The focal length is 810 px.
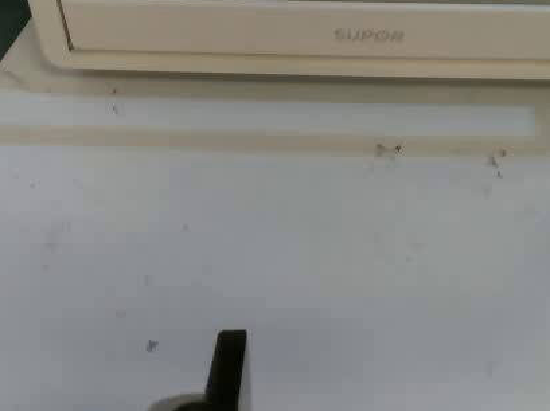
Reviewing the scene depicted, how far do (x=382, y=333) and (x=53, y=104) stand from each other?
11.15 inches

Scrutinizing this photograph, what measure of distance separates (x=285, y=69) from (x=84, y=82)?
0.145 meters

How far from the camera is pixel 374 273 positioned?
1.554ft

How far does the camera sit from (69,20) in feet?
1.749

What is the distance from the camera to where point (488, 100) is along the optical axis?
56.8 cm

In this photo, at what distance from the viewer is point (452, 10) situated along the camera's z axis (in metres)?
0.516

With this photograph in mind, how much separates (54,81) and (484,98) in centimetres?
30.4

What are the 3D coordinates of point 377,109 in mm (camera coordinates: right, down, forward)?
(71, -67, 562)

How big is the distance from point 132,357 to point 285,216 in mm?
129

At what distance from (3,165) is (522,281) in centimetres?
33.1

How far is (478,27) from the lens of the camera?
52.4 centimetres

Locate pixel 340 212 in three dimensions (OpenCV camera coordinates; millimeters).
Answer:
(41, 5, 503)

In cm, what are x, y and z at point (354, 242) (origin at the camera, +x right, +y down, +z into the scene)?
(4.8, 2.2, 48.8)

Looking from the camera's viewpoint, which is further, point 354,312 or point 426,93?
point 426,93

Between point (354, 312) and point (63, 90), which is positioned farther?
point (63, 90)

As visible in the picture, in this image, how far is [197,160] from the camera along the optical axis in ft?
1.745

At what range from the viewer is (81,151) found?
0.538 meters

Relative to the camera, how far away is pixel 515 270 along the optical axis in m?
0.475

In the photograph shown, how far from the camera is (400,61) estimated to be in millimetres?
547

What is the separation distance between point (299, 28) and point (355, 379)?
232 millimetres
